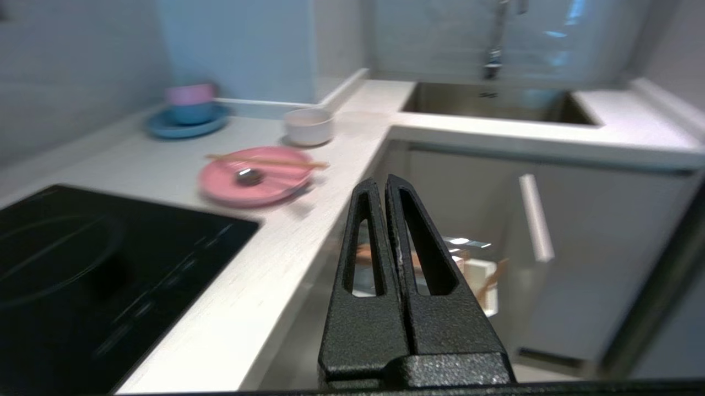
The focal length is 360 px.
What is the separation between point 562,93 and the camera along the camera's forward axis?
3.910 ft

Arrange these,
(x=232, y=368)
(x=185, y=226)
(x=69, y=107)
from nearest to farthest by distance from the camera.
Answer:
(x=232, y=368)
(x=185, y=226)
(x=69, y=107)

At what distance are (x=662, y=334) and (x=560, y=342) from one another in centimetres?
27.3

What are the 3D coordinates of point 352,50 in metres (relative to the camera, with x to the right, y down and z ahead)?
(0.009, -0.468, 1.086)

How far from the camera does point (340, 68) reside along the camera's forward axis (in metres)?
0.999

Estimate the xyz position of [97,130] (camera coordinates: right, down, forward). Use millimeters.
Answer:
(-546, -161, 774)

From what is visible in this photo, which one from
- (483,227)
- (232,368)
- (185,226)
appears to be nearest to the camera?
(232,368)

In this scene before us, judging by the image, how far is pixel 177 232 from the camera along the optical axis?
1.589 ft

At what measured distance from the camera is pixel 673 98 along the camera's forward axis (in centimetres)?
85.6

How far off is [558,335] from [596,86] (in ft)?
2.688

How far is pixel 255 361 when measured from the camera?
12.95 inches

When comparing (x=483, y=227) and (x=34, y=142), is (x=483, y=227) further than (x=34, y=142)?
Yes

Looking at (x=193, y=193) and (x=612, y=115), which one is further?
(x=612, y=115)

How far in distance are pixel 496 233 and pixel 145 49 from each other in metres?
1.002

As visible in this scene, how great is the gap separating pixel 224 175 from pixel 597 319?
1.100m

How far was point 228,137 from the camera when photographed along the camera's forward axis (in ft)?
2.673

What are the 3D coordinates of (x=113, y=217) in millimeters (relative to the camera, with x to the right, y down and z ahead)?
(-342, 19, 516)

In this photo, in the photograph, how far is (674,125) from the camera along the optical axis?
0.813 m

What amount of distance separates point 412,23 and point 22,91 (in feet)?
3.800

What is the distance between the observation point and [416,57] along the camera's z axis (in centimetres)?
137.4

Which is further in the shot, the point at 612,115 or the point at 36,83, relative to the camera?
the point at 612,115

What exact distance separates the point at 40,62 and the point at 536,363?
1510 millimetres

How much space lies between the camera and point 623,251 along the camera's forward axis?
0.900 metres
